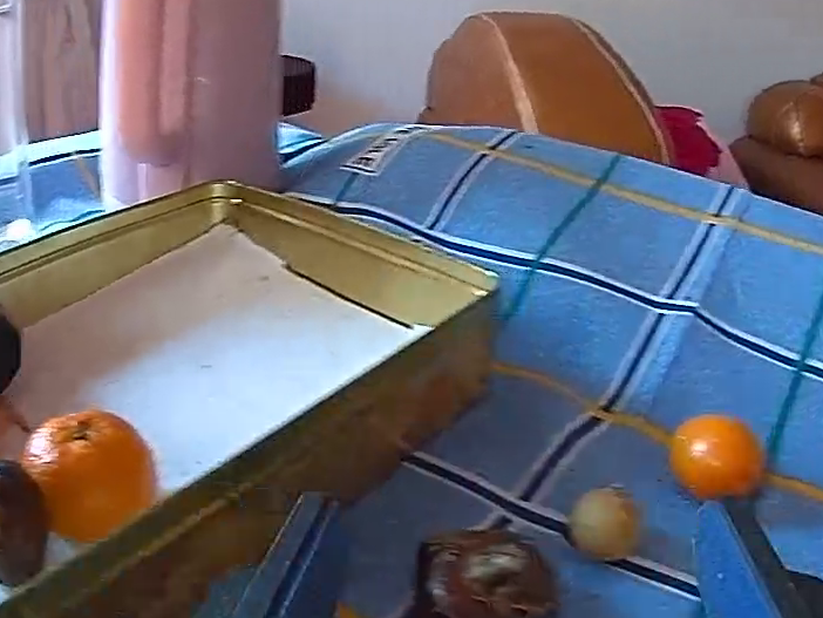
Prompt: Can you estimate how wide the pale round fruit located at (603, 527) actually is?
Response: 0.025 meters

